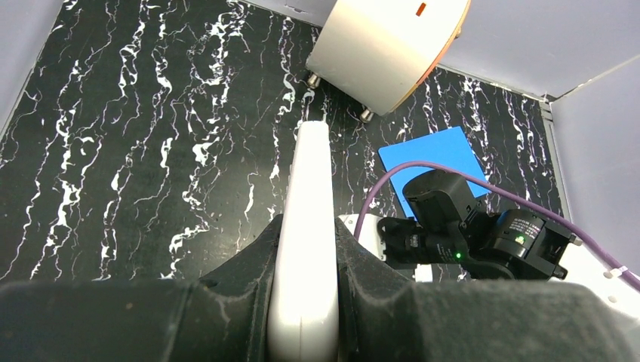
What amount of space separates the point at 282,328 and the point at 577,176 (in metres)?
1.044

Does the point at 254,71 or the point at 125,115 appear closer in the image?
the point at 125,115

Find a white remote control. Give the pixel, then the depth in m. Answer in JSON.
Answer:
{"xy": [311, 166], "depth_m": 0.133}

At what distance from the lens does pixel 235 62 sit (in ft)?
1.991

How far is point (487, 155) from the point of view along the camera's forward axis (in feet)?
2.489

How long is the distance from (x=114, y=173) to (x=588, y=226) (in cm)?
103.4

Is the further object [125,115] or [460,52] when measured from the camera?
[460,52]

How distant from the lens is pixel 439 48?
1.520ft

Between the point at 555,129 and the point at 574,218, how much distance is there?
0.262 m

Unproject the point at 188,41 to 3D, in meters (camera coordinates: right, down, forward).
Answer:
(-0.228, -0.258, 0.587)

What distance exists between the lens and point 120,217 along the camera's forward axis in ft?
1.513

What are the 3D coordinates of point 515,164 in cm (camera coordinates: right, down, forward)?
(48.6, -4.7, 78.3)

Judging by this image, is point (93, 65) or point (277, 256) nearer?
point (277, 256)

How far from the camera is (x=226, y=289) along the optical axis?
0.071 m

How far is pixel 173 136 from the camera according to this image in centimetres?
52.3

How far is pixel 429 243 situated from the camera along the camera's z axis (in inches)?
16.05

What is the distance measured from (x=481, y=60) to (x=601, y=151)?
376 mm

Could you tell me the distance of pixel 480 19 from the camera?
704mm
